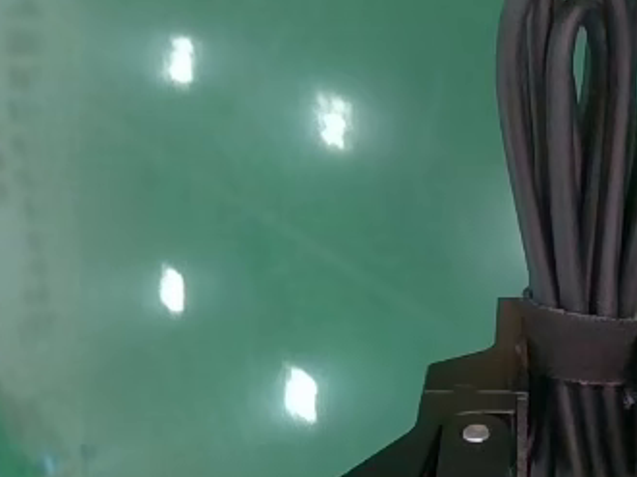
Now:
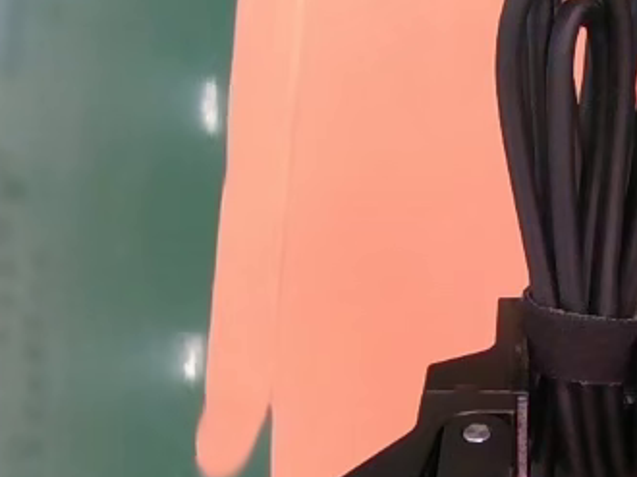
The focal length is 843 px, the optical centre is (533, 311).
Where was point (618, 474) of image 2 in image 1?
moved
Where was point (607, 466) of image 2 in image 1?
moved
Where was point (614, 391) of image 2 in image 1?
moved
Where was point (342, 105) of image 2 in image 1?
out of view
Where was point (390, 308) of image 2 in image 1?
out of view
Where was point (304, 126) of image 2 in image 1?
out of view
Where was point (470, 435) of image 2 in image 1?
on the gripper
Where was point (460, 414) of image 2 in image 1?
on the gripper
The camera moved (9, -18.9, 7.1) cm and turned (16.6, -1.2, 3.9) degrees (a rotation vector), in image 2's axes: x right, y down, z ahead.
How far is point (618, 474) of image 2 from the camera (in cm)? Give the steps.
In image 1: it moved, so can't triangulate
Depth by eye: about 14.8 cm
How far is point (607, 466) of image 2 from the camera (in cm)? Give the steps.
In image 1: it moved, so can't triangulate
Depth by eye: about 14.8 cm
